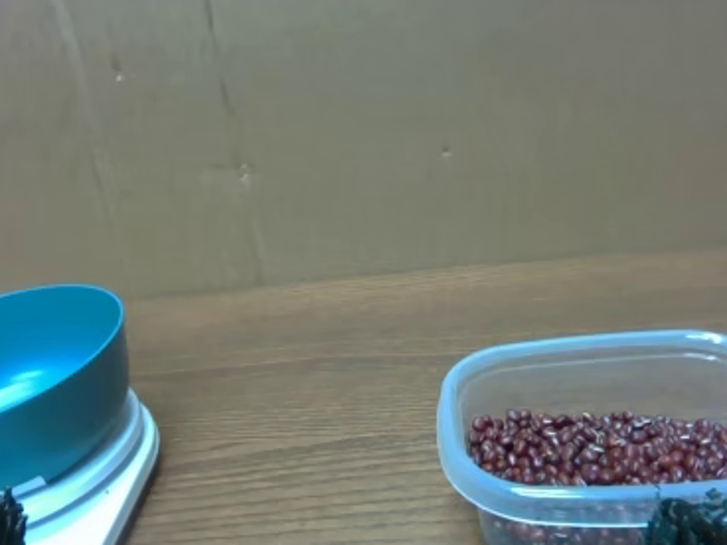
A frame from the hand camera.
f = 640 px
Operator: Which side of the frame should the white scale seen at (80, 506) be slid toward to align with the gripper?
Robot: right
Operator: In the frame, is the bowl seen at (682, 376) to the right or to the left of the white scale seen at (80, 506)?
Robot: right
Operator: With respect to the image's vertical axis, is the bowl seen at (682, 376) displaced down or up from the white scale seen at (80, 506)?
Robot: up
